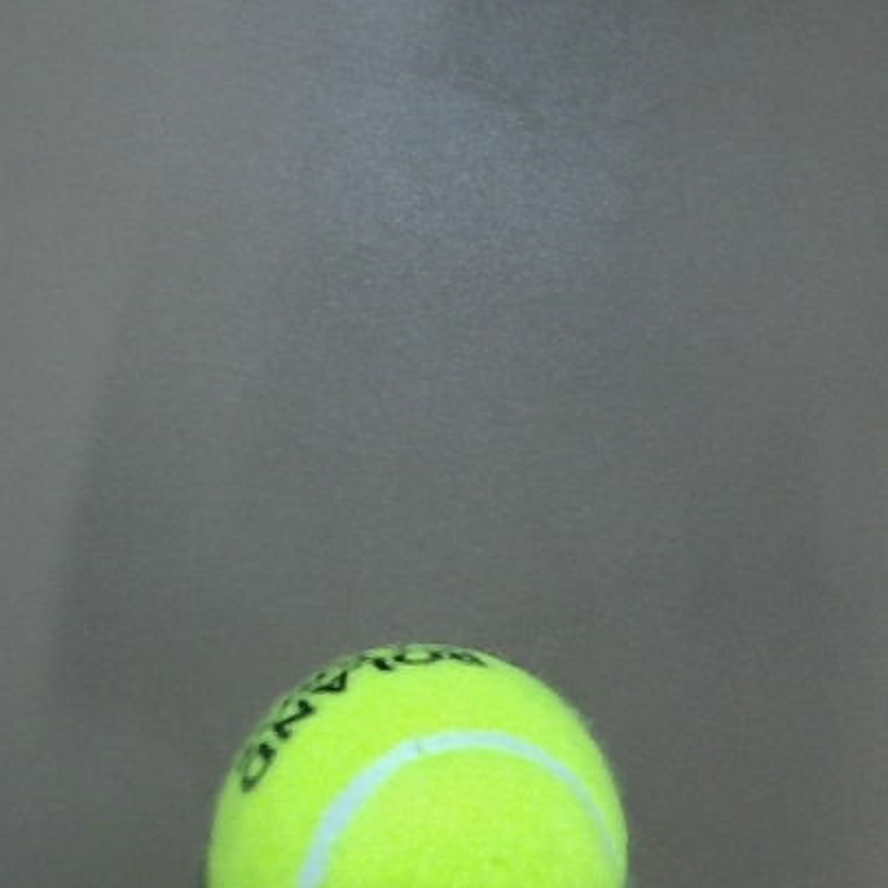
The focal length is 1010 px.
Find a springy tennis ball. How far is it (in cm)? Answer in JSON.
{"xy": [416, 807], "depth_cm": 14.6}
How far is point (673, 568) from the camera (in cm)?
21.7
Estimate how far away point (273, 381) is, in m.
0.217
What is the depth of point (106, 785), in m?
0.201
